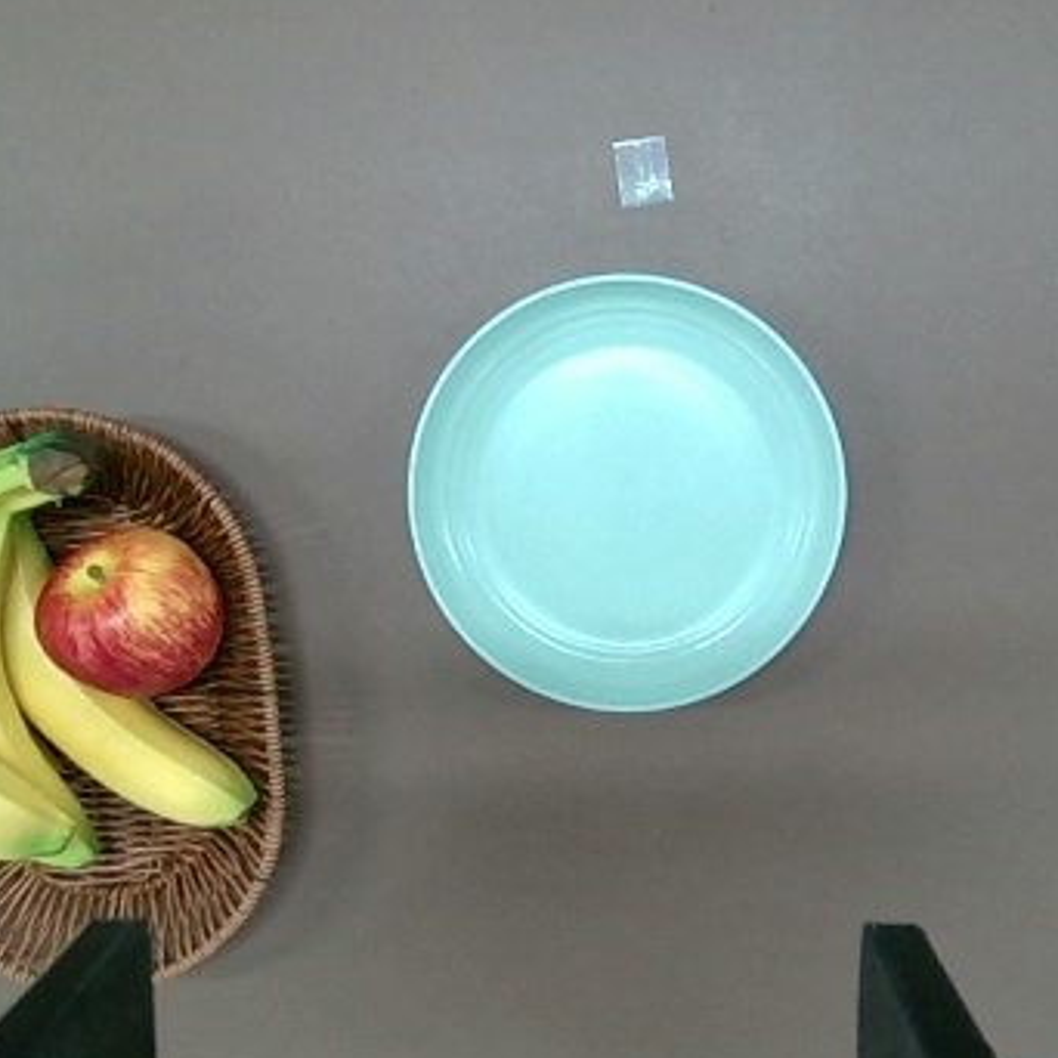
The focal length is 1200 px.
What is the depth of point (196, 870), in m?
0.583
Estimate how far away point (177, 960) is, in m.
0.574
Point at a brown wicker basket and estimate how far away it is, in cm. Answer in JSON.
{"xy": [193, 883], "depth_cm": 58.2}
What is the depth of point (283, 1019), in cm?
59.8
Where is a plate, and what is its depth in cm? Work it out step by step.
Pixel: (626, 453)
Opposite edges: (409, 493), (846, 493)
Apparent size = 846 - 409 = 437 px
Physical size ≈ 19.6 cm
Distance from the camera = focal length * physical size / apparent size = 1200 * 19.6 / 437 = 53.8 cm
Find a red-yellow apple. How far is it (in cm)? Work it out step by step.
Pixel: (131, 607)
Opposite edges: (62, 667), (203, 562)
Apparent size = sqrt((203 - 62)^2 + (667 - 562)^2) = 176 px
Physical size ≈ 7.4 cm
Distance from the camera = focal length * physical size / apparent size = 1200 * 7.4 / 176 = 50.5 cm
